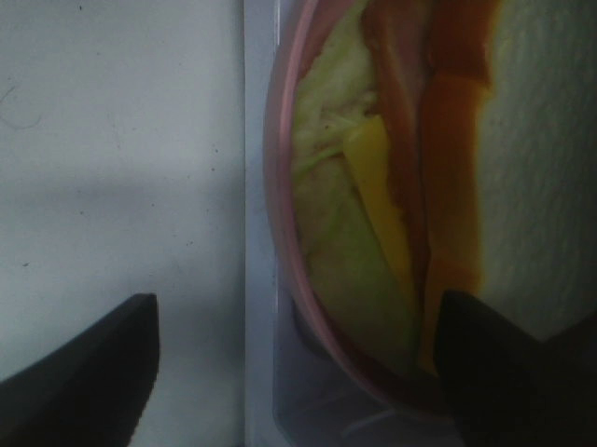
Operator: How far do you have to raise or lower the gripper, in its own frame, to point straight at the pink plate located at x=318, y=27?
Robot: Estimate: 7.2 cm up.
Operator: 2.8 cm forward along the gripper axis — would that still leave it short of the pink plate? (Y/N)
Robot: Y
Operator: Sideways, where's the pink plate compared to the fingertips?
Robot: Looks like 0.8 cm right.
